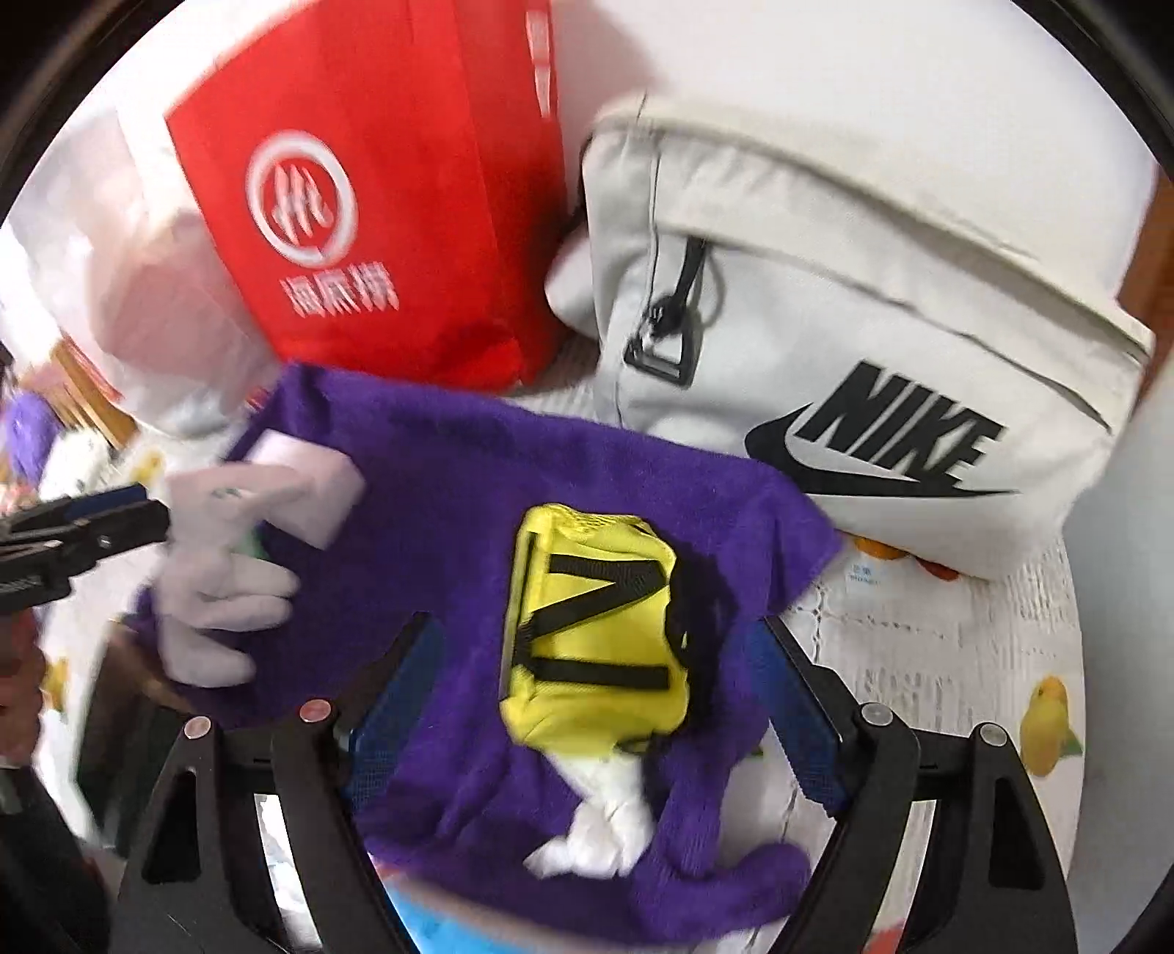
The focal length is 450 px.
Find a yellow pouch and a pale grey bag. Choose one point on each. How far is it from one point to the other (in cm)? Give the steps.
Yellow pouch: at (595, 632), depth ≈ 16.6 cm
Pale grey bag: at (844, 294), depth ≈ 14.0 cm
Offset in the image plane ≈ 15.9 cm
Depth offset = 16.6 - 14.0 = 2.6 cm
Straight-line distance = √(offset in the image plane² + depth offset²) = √(15.9² + 2.6²) = 16.1 cm
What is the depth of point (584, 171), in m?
0.164
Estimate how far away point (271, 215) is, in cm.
17.3
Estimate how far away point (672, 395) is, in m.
0.196
